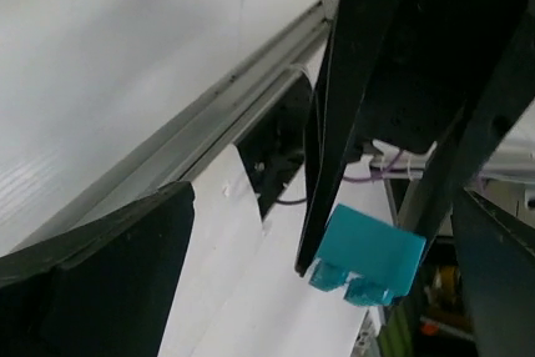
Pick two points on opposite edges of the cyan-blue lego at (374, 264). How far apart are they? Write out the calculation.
True size ≈ 3.3 cm
Opposite edges: (321, 243), (413, 281)
Size in the image = √((413 - 321)² + (281 - 243)²) = 100 px
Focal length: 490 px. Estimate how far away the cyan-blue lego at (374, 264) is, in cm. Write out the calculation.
Depth = focal length × true size / size in the image = 490 × 3.3 / 100 = 16.2 cm
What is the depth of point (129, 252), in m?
0.105
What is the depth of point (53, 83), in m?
0.367
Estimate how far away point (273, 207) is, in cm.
65.2
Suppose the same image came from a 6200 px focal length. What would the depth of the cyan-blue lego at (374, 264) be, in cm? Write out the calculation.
Depth = focal length × true size / size in the image = 6200 × 3.3 / 100 = 204.6 cm
